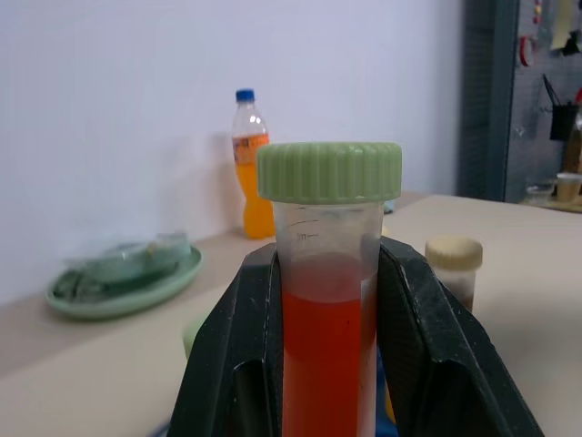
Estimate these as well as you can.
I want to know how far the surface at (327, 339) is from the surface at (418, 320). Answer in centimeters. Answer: Approximately 2.7 cm
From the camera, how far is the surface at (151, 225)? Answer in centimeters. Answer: Approximately 58.0 cm
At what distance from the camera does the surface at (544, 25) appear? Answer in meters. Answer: Approximately 1.182 m
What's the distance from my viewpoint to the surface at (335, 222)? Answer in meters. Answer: Approximately 0.076 m
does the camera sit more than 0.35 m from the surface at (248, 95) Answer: Yes
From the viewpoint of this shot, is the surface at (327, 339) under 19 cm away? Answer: Yes
